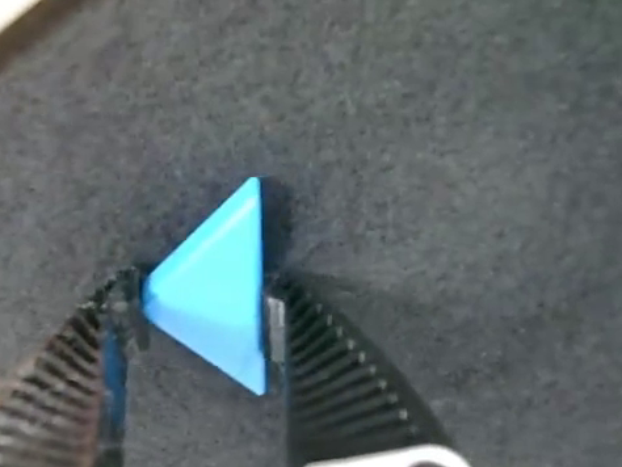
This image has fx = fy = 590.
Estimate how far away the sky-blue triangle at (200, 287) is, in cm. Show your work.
Actual span ~ 2.4 cm
Opposite edges: (143, 289), (262, 286)
Span in pixels = sqrt((262 - 143)**2 + (289 - 286)**2) = 119 px
Depth = focal length * actual span / span in pixels = 590 * 2.4 / 119 = 11.9 cm
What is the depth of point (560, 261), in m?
0.114
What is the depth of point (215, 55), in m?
0.101
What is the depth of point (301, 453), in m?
0.084
